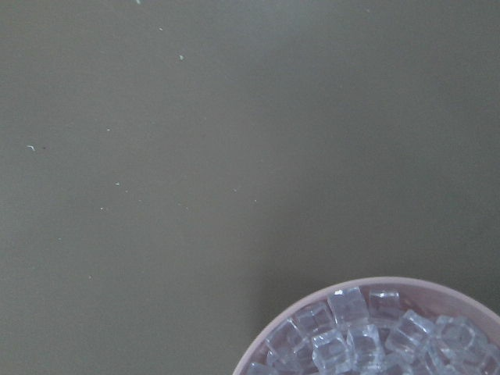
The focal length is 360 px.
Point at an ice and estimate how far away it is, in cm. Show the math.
Location: (330, 351)
Opposite edges: (313, 359), (347, 348)
Size in pixels = sqrt((347 - 313)**2 + (359 - 348)**2) = 36 px
Physical size ~ 2.4 cm
Depth = focal length * physical size / size in pixels = 360 * 2.4 / 36 = 24.0 cm
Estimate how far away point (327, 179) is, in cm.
31.5
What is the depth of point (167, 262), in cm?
30.8
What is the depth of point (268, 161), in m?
0.317
